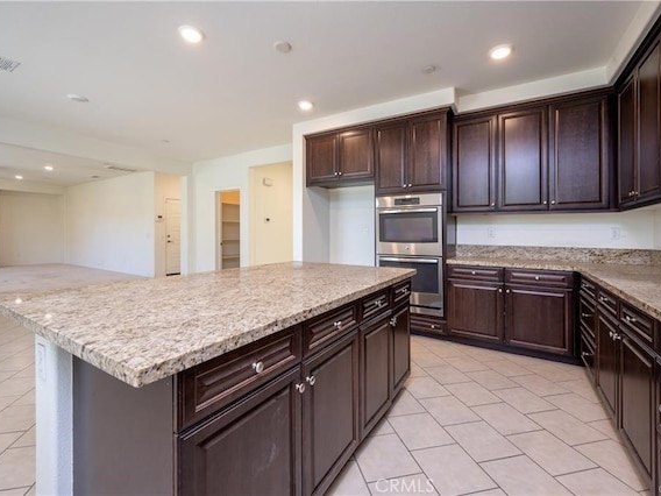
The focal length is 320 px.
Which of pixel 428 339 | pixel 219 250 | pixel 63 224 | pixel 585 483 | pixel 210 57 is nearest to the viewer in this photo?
pixel 585 483

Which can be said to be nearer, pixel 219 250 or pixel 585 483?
pixel 585 483

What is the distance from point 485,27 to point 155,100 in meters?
3.31

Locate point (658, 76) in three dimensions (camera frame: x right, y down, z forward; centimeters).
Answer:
(202, -106, 201)

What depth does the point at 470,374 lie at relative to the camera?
2.68m

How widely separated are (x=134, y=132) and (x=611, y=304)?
18.5 ft

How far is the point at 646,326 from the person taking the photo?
4.59ft

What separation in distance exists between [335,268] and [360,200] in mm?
2156

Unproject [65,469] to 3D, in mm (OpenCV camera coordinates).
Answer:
(-942, 788, 1093)

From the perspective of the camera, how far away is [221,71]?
2861 mm

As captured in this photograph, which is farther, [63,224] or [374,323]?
[63,224]

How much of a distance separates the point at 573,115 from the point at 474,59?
110 cm

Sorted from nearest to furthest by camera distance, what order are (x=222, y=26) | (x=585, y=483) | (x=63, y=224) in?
(x=585, y=483) → (x=222, y=26) → (x=63, y=224)

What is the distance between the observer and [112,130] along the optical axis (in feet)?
14.7

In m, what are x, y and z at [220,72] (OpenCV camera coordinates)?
(-1.02, -1.62, 2.88)

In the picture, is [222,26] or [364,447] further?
[222,26]

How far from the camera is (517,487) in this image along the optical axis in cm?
151

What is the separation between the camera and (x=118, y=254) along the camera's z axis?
779 cm

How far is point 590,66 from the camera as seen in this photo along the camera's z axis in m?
2.85

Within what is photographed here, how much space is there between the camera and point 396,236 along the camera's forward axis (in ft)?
11.6

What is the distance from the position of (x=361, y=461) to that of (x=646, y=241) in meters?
3.27

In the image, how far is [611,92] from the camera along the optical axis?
2820mm

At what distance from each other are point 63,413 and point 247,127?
13.2 feet
